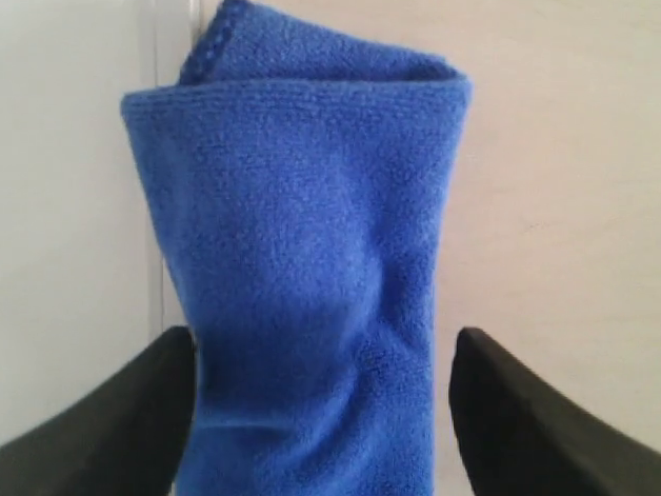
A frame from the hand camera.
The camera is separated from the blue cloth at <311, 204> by 120 mm.
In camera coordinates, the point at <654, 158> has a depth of 154 mm.
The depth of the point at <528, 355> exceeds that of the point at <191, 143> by 59 mm.
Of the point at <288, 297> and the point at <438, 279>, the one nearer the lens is the point at <288, 297>.
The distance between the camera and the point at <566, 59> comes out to 145 mm.
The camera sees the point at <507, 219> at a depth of 159 mm.
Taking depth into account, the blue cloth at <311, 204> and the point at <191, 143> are 30 mm apart.
